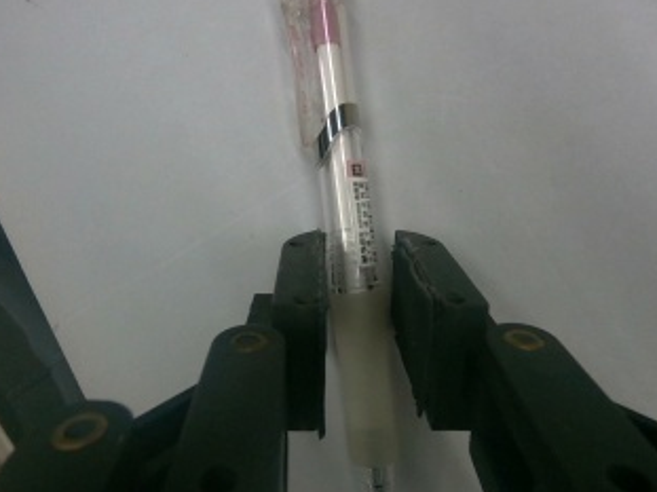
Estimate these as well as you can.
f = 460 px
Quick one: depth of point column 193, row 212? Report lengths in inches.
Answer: 5 in
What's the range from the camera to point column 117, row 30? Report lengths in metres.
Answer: 0.12 m
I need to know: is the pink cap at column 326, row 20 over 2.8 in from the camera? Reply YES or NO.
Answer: YES
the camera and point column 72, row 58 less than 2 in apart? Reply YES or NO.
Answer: NO
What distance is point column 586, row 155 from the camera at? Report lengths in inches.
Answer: 4 in
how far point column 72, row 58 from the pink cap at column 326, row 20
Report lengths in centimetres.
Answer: 7 cm
